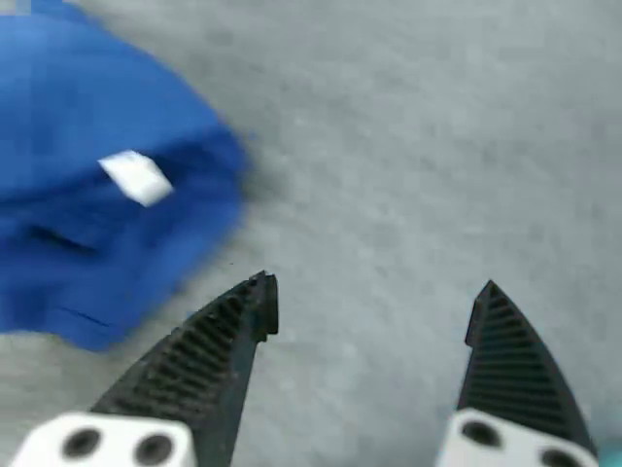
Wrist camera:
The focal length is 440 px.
Check whether the distance from the camera to the blue shirt at <98, 213> exceeds 40 cm. no
Estimate how far from the lens point <517, 301> is. (Unit: cm) Tell me briefly. Looks like 25.1 cm.
what is distance of point <608, 73> to the camera
(Unit: cm) Answer in a sentence. It's 23.2 cm away.
